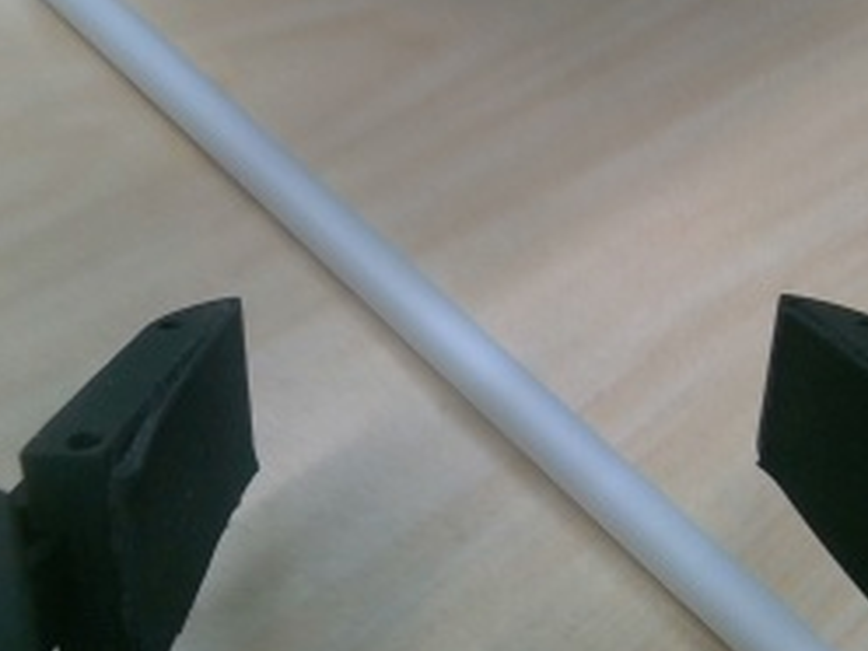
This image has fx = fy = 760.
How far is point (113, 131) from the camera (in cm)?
16.9
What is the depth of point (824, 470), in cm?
8.8
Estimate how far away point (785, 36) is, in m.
0.225
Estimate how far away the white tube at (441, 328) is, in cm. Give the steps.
True size ≈ 1.2 cm
Opposite edges: (420, 352), (460, 308)
Size in the image = √((460 − 420)² + (352 − 308)²) = 59 px
Depth = focal length × true size / size in the image = 760 × 1.2 / 59 = 15.5 cm
